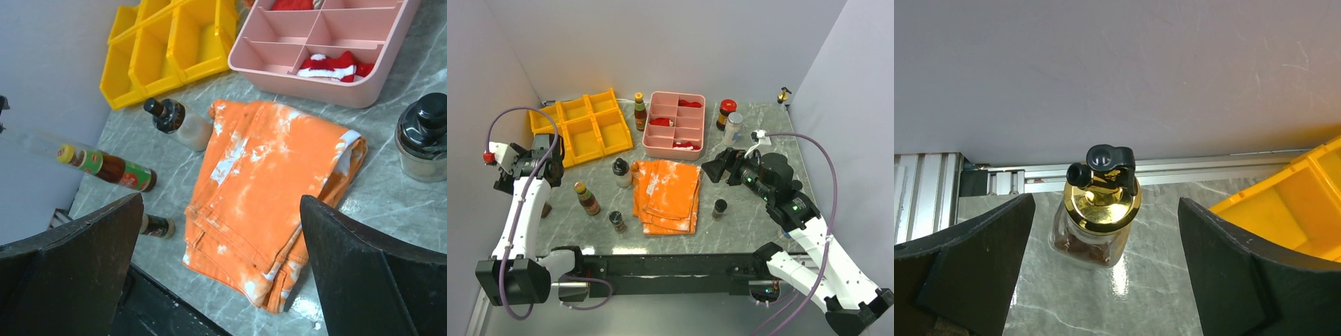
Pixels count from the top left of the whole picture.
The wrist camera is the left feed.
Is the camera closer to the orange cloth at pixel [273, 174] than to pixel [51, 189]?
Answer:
yep
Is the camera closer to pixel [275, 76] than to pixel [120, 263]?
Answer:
nope
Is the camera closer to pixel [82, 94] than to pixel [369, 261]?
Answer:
nope
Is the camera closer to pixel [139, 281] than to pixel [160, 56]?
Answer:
yep
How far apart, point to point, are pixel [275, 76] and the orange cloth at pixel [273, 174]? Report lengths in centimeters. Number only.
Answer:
14.3
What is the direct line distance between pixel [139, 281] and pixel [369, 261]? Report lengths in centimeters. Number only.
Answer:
54.4
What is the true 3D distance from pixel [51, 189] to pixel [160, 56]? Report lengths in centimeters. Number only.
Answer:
46.8
